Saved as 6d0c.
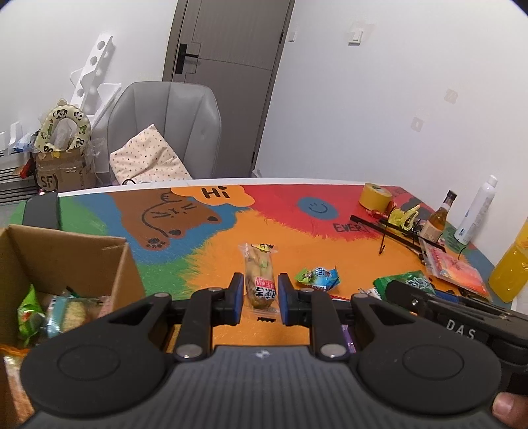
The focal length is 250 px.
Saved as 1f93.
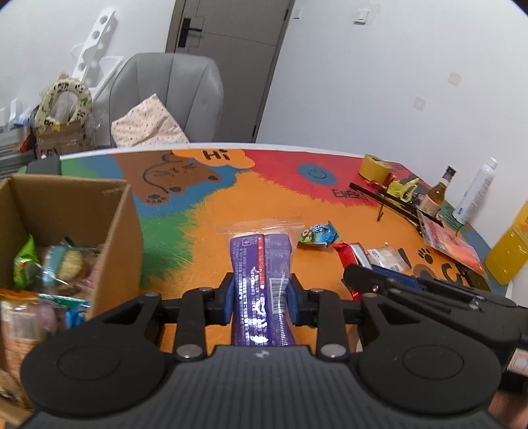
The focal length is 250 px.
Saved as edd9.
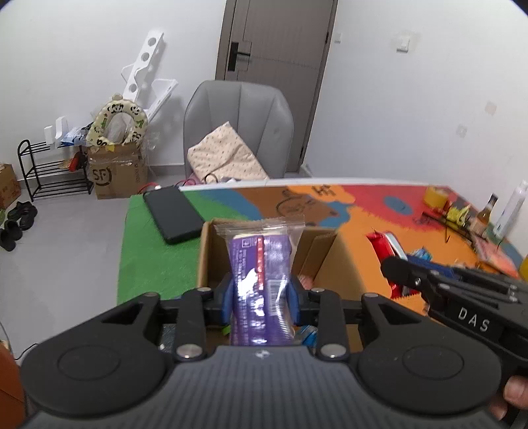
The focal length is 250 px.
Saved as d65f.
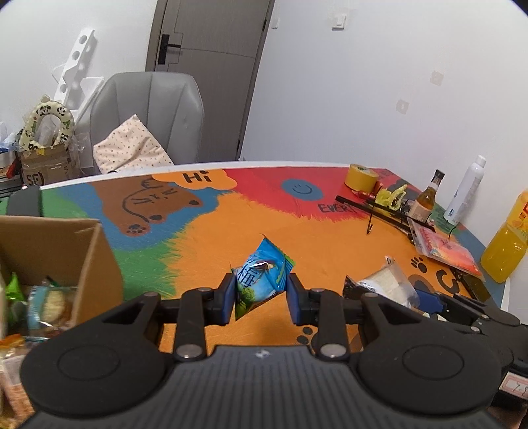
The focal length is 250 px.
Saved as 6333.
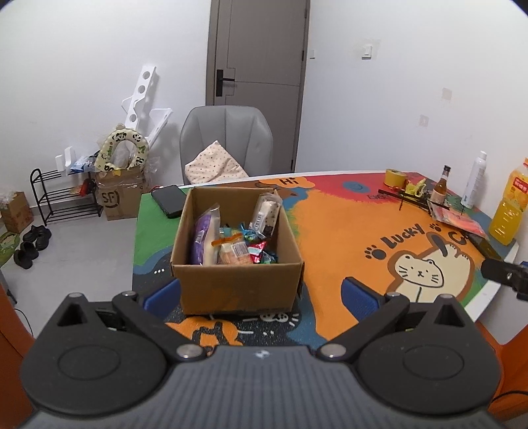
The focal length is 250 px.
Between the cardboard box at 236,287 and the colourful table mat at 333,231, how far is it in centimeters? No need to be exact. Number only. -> 31
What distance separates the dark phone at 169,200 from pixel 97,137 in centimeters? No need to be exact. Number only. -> 168
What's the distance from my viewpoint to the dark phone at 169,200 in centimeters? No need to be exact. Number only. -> 57
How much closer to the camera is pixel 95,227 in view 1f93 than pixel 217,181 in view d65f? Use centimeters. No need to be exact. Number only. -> 27
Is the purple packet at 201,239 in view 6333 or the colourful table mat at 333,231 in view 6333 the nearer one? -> purple packet
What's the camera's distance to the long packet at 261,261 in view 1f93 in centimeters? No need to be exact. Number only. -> 14
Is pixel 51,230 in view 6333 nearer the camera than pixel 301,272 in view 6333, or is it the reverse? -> pixel 301,272 in view 6333
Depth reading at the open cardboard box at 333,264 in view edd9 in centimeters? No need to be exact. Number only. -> 28
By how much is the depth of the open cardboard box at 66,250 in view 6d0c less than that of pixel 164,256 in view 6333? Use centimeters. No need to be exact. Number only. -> 24
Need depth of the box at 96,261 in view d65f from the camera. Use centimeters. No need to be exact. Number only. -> 15
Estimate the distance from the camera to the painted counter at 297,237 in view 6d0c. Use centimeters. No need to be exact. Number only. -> 42
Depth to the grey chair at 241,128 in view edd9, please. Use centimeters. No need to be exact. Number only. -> 104
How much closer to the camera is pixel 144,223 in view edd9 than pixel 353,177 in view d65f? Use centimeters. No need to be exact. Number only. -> 19
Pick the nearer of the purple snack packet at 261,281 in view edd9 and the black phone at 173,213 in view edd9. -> purple snack packet
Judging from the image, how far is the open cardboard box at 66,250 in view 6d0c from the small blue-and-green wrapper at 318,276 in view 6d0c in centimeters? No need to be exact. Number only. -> 30
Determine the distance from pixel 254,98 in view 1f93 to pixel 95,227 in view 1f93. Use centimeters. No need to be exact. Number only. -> 198
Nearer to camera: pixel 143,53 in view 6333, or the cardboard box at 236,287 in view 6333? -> cardboard box at 236,287 in view 6333
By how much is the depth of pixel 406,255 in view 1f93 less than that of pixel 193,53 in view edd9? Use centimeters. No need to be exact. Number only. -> 104
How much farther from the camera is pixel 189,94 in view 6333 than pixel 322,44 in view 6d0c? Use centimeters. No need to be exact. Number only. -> 54
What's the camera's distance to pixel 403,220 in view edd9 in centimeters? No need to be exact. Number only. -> 53
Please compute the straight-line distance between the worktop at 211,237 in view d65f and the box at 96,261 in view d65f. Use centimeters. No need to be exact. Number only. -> 20
